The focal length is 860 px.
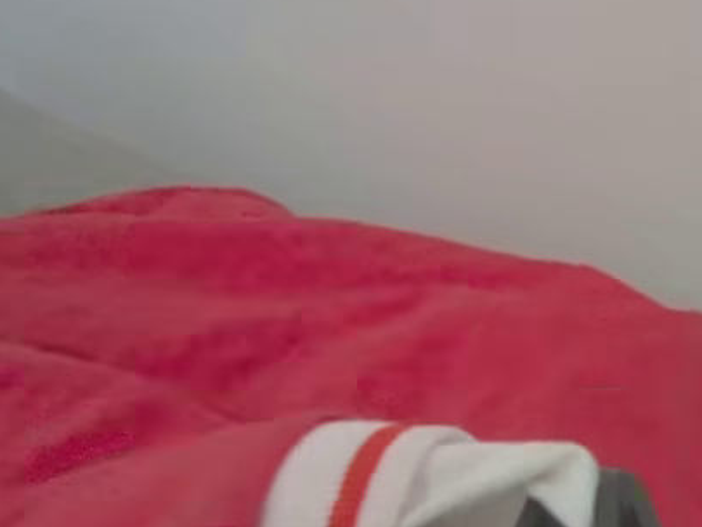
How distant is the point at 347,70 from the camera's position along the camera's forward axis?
0.511m

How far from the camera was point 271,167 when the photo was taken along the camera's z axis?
1.983 ft

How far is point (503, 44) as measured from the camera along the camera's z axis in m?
0.428

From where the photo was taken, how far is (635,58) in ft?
1.248

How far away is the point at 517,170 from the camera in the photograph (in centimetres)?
46.0

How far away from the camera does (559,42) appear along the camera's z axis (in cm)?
40.5

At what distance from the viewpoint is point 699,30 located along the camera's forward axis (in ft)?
1.159
